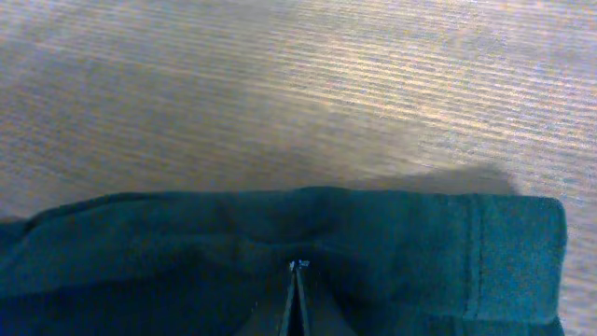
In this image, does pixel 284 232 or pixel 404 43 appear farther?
pixel 404 43

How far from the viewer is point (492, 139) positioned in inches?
4.36

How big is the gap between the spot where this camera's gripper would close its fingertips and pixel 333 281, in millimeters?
13

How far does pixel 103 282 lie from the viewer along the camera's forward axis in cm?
10.5

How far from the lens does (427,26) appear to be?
0.127m

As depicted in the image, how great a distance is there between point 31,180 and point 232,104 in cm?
8.4

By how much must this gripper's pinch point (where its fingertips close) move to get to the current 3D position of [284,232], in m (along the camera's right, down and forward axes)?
(-0.004, -0.013, 0.008)

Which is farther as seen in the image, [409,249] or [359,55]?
[359,55]

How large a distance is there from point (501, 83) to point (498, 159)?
32 millimetres

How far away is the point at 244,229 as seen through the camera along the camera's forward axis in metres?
0.104

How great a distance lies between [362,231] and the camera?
9.9 centimetres

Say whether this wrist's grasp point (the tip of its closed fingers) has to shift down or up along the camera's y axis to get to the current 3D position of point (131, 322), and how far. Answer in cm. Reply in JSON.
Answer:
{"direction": "down", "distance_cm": 1.8}

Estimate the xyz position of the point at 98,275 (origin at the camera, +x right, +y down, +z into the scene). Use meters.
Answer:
(-0.069, 0.038, 0.105)

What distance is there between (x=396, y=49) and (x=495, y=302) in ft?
0.321

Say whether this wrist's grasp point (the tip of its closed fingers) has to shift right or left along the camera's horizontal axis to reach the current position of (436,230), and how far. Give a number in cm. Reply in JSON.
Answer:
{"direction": "right", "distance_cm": 4.5}

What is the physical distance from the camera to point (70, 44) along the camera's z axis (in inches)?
5.36

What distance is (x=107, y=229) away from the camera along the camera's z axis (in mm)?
107

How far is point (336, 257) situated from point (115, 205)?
0.266 feet

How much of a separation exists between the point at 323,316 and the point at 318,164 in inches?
2.38

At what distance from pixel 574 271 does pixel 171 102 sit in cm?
15.5

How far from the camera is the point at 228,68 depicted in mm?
127

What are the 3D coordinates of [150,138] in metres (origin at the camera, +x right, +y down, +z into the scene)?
(-0.058, -0.011, 0.119)

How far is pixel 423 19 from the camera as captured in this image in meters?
0.128

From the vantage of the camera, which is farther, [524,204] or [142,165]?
[142,165]

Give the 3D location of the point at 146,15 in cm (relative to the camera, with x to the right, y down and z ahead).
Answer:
(-6.9, -7.0, 13.8)
